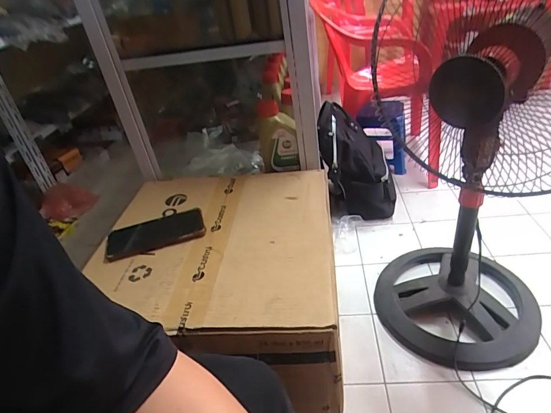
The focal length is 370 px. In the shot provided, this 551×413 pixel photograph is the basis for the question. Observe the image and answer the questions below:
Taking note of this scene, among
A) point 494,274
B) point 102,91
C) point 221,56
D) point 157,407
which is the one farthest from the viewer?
point 102,91

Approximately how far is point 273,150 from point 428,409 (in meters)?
0.659

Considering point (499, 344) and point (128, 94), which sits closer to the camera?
point (128, 94)

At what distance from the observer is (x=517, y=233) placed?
1.252 metres

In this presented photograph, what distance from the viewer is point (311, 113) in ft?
3.168

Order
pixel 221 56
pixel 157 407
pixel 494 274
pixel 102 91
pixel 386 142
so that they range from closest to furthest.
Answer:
pixel 157 407, pixel 221 56, pixel 494 274, pixel 386 142, pixel 102 91

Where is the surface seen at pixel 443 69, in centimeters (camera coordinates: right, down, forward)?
(26.4, -21.6, 57.4)

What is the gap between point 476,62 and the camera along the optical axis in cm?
54.4

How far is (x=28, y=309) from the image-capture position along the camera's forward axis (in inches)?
8.92

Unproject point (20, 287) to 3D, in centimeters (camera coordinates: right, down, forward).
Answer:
(-14.9, 4.8, 22.3)

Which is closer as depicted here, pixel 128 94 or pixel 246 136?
pixel 128 94

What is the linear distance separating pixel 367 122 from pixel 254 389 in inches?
55.84

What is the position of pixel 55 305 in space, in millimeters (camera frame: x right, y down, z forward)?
(-140, 63, 242)

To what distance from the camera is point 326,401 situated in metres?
0.546

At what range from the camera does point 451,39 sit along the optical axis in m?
2.154

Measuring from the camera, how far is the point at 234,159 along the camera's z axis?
2.892 feet

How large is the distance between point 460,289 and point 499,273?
0.594ft

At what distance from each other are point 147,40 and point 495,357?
102.5 cm

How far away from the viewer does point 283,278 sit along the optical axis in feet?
1.756

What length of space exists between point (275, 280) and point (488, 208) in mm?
1129

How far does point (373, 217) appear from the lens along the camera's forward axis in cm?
140.7

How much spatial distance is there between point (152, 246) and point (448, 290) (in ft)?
2.519

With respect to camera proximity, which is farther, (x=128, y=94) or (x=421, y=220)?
(x=421, y=220)
